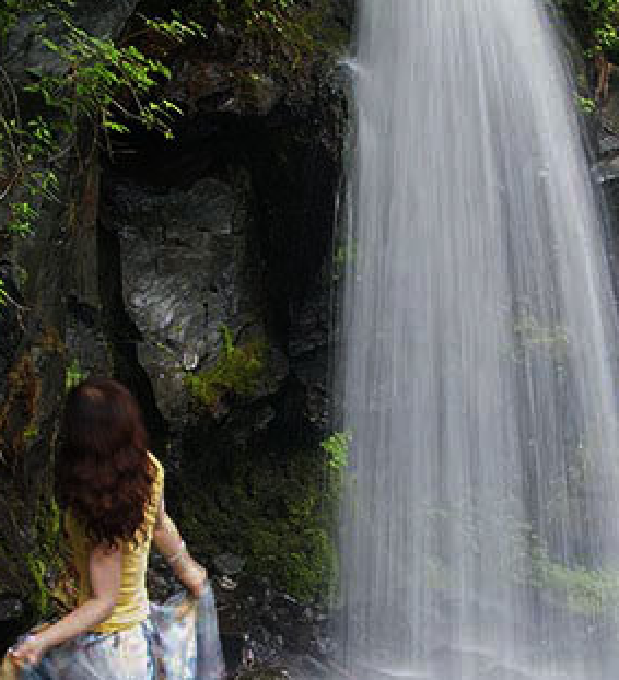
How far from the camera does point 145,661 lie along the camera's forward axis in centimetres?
391

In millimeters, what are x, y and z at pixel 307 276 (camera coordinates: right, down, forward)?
(-15, -485, 8427)

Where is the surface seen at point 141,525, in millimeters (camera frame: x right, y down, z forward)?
(-563, 620, 3742)

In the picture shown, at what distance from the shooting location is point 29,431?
6149 millimetres

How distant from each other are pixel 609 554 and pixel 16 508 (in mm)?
4991

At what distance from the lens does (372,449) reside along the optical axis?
339 inches

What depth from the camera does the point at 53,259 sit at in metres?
6.23

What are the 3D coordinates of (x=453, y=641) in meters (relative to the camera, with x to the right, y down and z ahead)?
(1.09, 2.26, 8.41)

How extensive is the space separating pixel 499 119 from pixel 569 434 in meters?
2.58

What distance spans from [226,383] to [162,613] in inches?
158

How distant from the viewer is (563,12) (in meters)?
9.47

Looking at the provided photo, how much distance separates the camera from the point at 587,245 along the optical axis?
29.4 ft

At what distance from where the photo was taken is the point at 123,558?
378 cm

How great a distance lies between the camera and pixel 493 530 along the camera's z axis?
8638 mm

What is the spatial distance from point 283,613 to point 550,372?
9.13 feet

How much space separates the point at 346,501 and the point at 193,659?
182 inches

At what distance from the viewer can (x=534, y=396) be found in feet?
28.7

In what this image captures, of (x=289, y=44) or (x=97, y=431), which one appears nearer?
(x=97, y=431)

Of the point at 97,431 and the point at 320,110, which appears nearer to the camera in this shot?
the point at 97,431

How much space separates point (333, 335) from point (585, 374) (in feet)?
6.77
